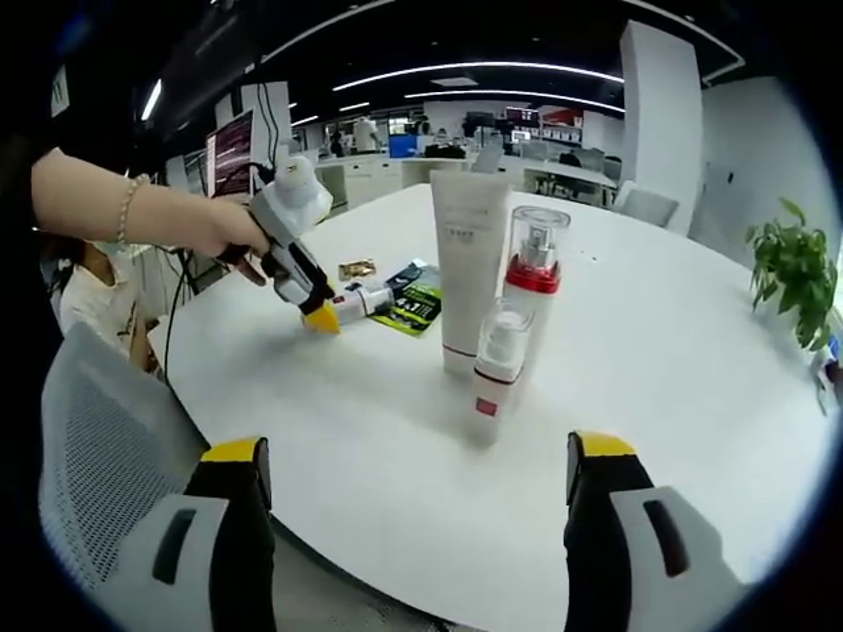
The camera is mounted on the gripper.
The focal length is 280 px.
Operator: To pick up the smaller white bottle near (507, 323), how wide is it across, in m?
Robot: 0.029m
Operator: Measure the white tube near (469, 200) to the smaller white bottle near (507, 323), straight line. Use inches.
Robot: 3.6in or so.
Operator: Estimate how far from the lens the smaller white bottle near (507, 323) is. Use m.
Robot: Roughly 0.148m.
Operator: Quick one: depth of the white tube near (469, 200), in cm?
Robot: Somewhere near 18.0cm.
